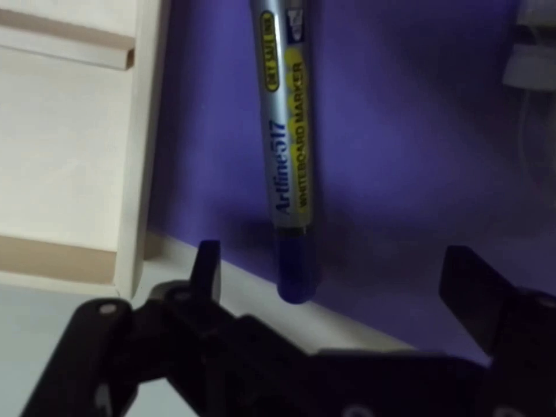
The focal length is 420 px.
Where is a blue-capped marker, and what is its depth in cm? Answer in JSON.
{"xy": [286, 150], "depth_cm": 15.1}
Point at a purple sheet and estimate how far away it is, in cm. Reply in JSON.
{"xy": [402, 185], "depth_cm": 17.7}
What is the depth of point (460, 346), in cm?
21.7
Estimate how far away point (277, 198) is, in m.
0.161
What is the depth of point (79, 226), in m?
0.178
